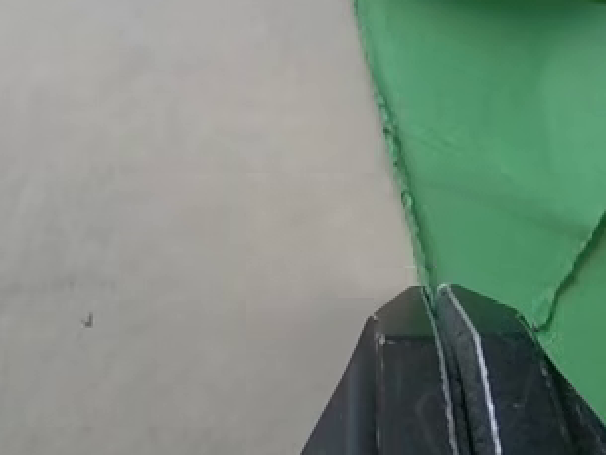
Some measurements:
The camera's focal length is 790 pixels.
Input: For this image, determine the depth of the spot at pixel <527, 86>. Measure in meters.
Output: About 0.116 meters
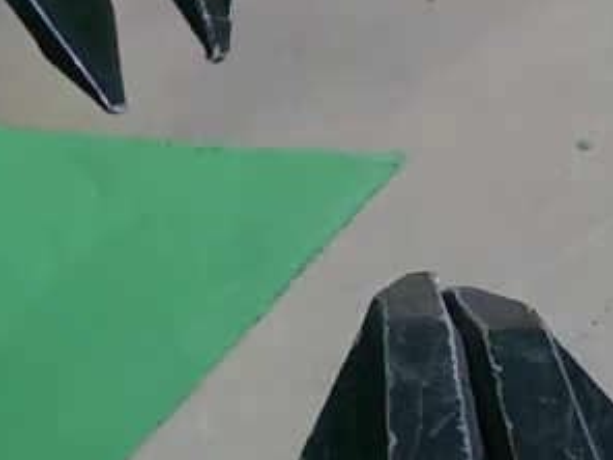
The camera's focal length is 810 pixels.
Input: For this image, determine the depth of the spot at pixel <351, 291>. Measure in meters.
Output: About 0.182 meters
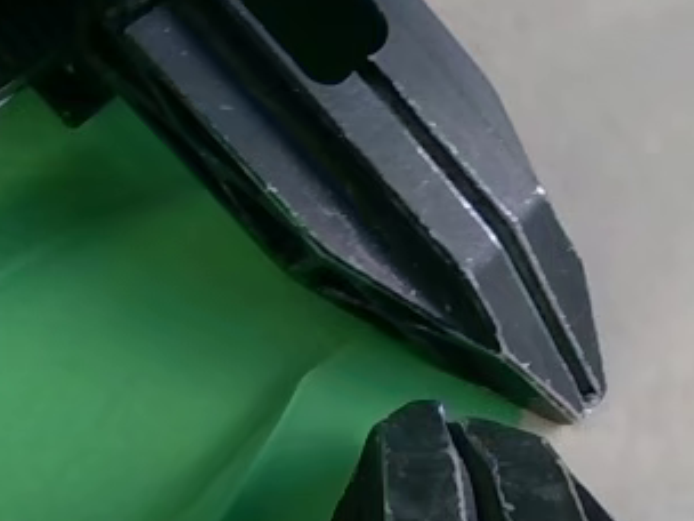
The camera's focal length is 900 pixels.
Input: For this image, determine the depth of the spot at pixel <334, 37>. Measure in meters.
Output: About 0.110 meters
